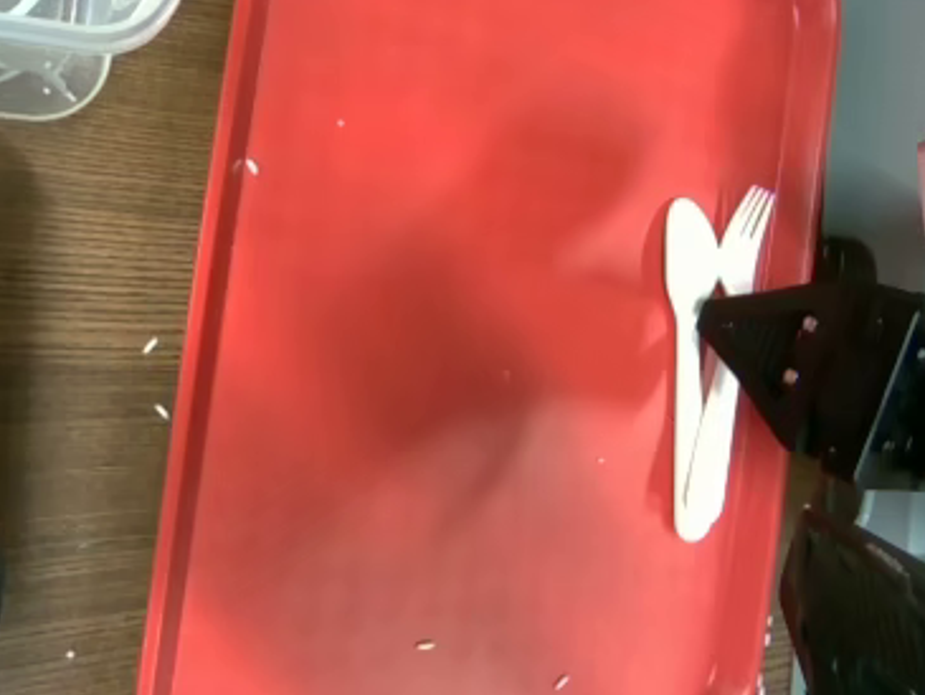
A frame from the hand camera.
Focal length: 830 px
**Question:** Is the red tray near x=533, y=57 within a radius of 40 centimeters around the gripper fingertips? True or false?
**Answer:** True

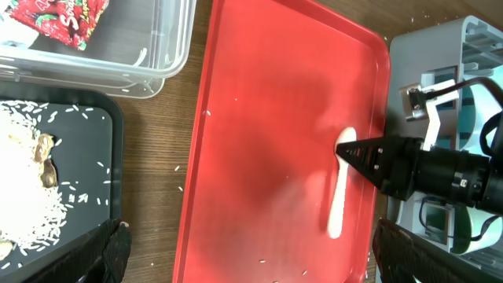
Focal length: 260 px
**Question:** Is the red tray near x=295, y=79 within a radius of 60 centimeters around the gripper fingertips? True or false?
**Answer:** True

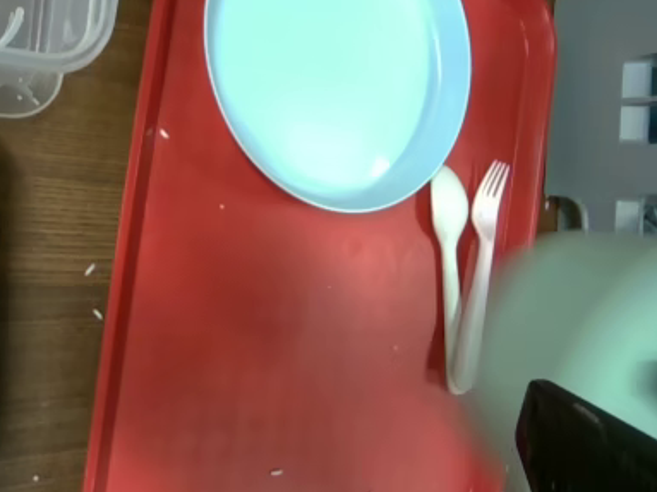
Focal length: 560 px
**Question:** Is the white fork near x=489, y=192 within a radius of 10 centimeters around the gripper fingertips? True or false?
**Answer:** False

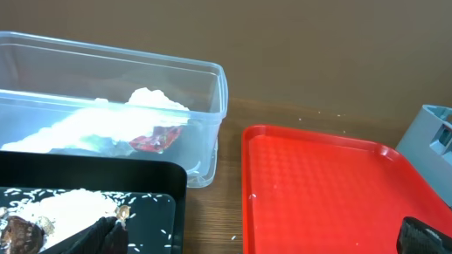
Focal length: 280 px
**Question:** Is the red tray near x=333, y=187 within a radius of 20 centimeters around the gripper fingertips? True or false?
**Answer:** False

